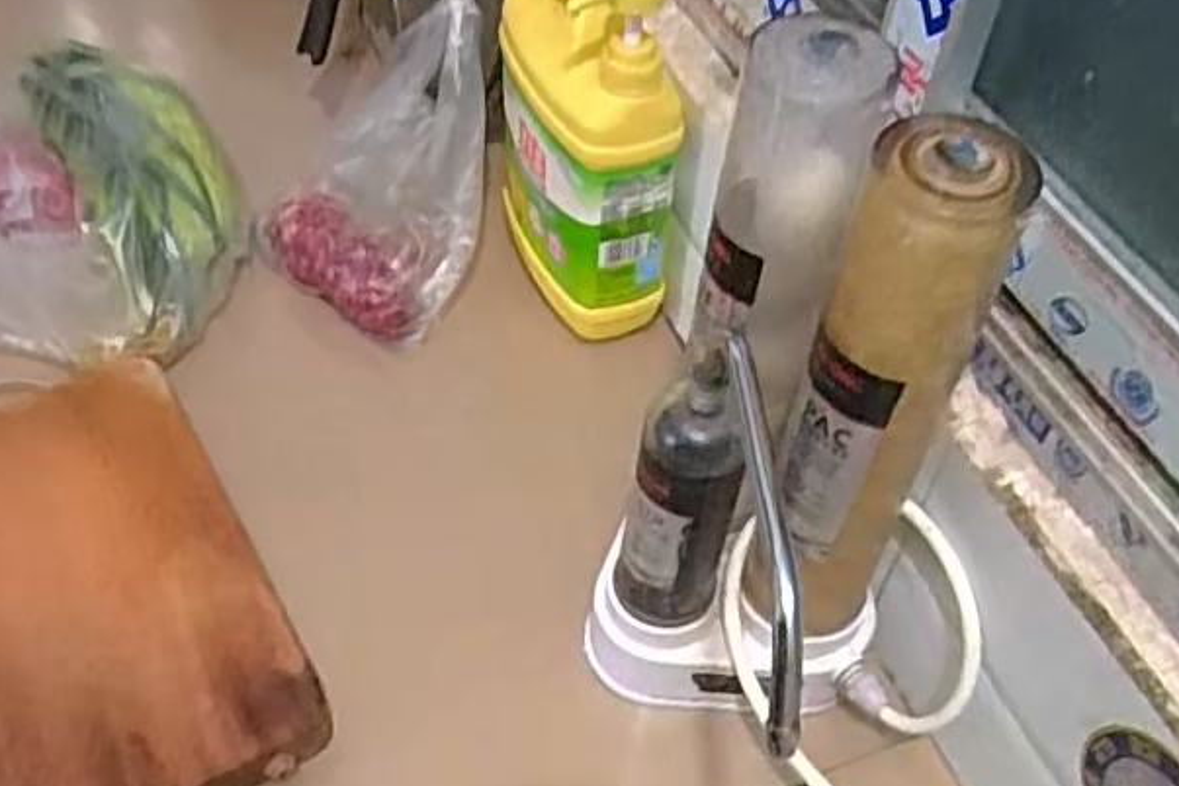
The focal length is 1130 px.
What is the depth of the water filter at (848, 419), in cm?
49.2
